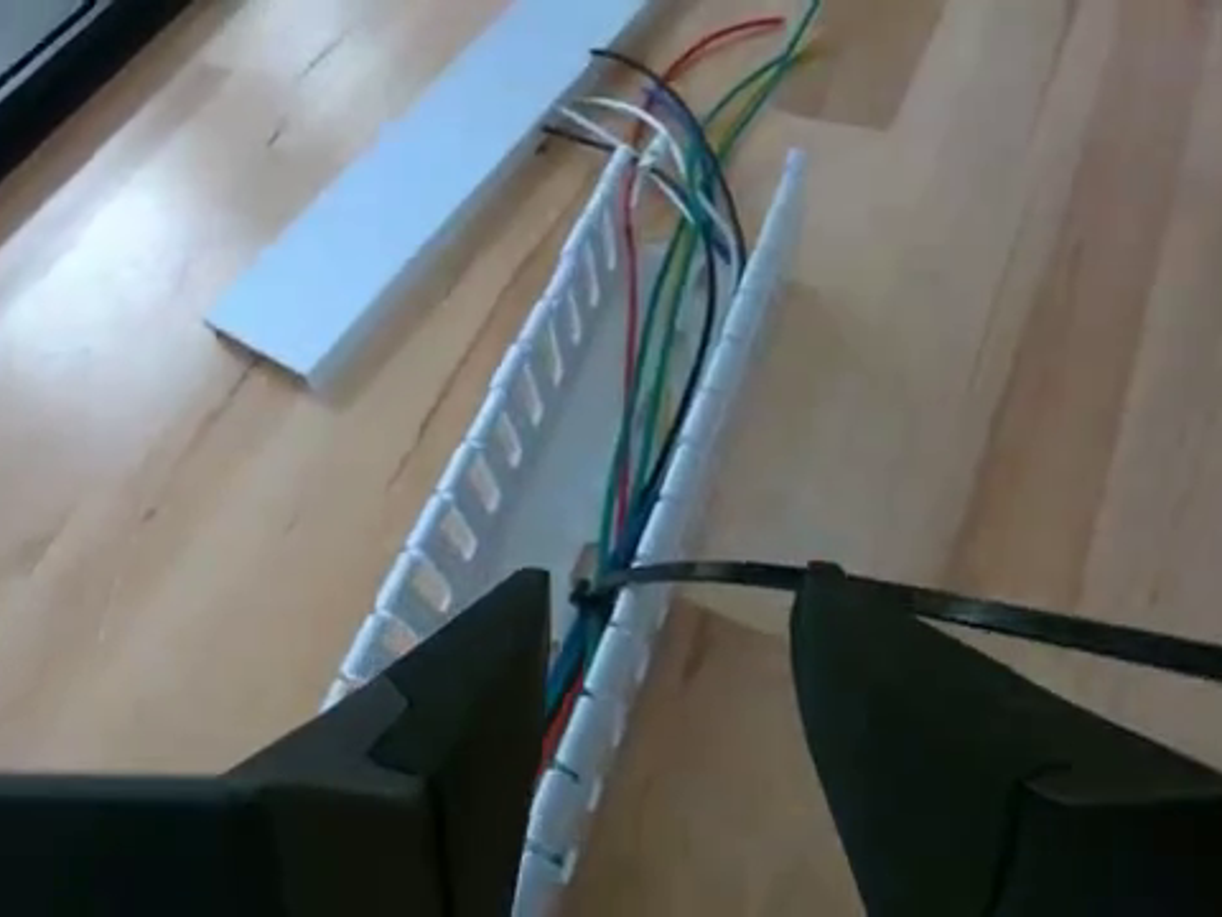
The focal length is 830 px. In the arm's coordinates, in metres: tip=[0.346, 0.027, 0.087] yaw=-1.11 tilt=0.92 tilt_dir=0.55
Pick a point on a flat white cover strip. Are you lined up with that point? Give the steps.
Flat white cover strip: pixel (406, 217)
Going straight down, the gripper lands at: (681, 769)
Gap right in the picture ≈ -0.086 m
Gap up in the picture ≈ 0.186 m
Picture right, in the arm's axes = (cos(yaw), sin(yaw)) = (cos(-1.11), sin(-1.11)) = (0.445, -0.896)
Picture up, in the arm's axes = (-sin(yaw), cos(yaw)) = (0.896, 0.445)
Move = gap right × picture right + gap up × picture up = -0.086 × (0.445, -0.896) + 0.186 × (0.896, 0.445) = (0.128, 0.160) m
Goal = tip + move = (0.346, 0.027) + (0.128, 0.160) = (0.474, 0.187) m
Distance to move = √(0.128² + 0.160²) = 0.205 m
Lined up (within 0.02 m)? 0.205 ≥ 0.02, so no
